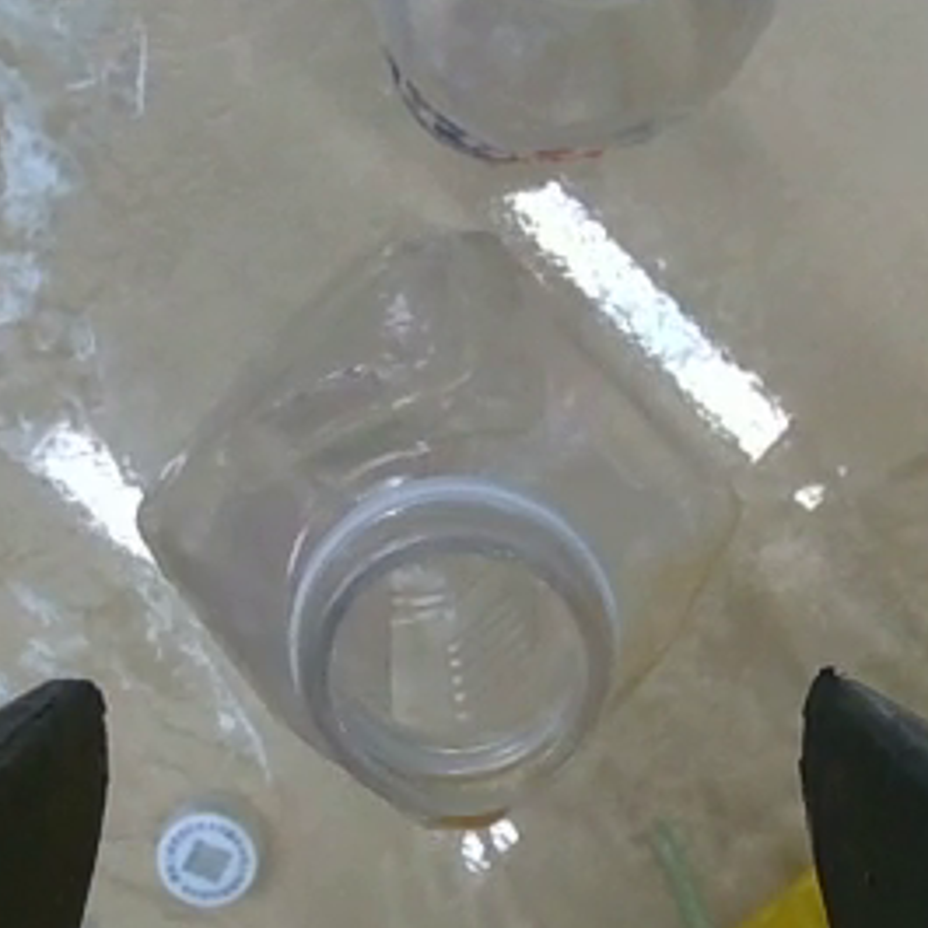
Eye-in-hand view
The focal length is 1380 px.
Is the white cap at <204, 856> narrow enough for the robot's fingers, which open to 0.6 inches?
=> No.
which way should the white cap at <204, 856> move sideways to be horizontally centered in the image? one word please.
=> Right.
